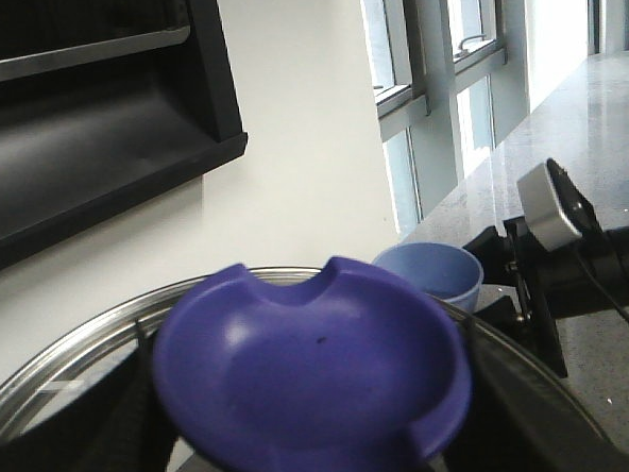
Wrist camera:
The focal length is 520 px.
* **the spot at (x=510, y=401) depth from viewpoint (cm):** 7.8
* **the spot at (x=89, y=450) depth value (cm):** 6.6
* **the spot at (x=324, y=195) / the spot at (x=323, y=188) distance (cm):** 1.0
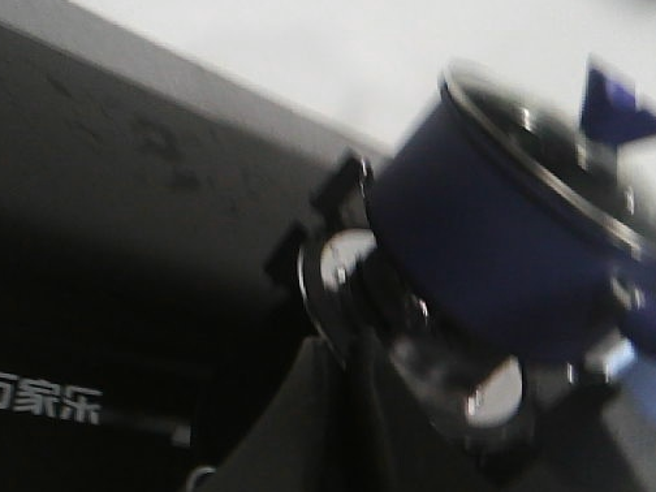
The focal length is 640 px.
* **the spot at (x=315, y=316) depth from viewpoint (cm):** 36.1
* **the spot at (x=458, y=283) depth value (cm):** 31.5
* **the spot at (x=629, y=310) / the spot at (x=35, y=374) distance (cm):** 25.2
